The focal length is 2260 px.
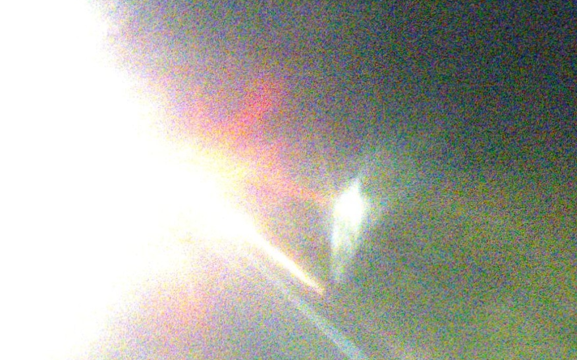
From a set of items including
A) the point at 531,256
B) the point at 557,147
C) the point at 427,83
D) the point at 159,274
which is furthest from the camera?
the point at 427,83

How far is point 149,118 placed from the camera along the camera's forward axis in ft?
92.5

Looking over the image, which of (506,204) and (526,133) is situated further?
(526,133)

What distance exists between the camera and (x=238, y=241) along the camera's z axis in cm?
2839

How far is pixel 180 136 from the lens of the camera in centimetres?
2835

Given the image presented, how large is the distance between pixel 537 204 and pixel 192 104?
14.7 feet

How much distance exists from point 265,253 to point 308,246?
1.83 feet

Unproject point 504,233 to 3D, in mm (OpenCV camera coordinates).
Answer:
(2517, 621, 26511)

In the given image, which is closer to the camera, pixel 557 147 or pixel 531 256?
pixel 531 256

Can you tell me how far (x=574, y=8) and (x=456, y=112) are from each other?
442 inches

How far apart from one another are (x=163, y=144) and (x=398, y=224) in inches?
142

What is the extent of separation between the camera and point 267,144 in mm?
28282

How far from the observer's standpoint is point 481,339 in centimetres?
1533

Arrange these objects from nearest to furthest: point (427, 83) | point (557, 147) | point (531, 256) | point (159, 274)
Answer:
point (531, 256), point (159, 274), point (557, 147), point (427, 83)

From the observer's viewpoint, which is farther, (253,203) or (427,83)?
(427,83)

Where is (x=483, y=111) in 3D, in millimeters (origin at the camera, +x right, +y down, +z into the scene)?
(3875, -1352, 45234)

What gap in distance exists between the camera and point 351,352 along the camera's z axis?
1717 cm

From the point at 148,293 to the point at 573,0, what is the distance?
1552 cm

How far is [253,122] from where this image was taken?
28336 mm

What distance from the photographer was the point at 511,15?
131 ft

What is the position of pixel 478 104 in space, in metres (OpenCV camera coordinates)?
(3.80, -1.49, 45.65)

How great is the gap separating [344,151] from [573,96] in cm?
1143

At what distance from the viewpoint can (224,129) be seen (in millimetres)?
28282
